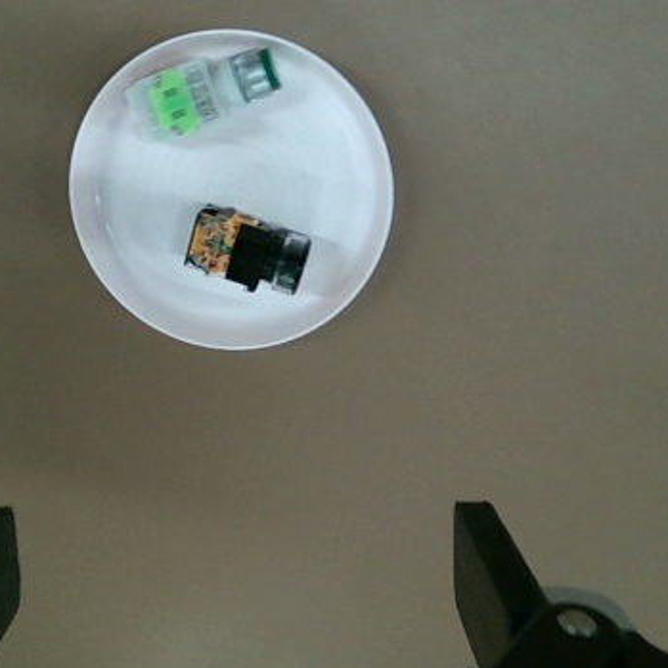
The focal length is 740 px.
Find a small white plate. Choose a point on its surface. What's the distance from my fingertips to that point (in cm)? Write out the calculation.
Where the fingertips would meet: pixel (235, 517), depth ≈ 16.4 cm
Small white plate: pixel (299, 157), depth ≈ 42.4 cm
Forward = object depth − fingertip depth = 42.4 − 16.4 = 26.0 cm
Right of the fingertips ≈ 2.0 cm
Down from the fingertips ≈ -11.1 cm
Distance = √(forward² + right² + down²) = √(26.0² + 2.0² + (-11.1)²) = 28.3 cm
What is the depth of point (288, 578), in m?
0.501
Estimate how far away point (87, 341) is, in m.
0.467
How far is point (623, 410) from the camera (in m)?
0.452
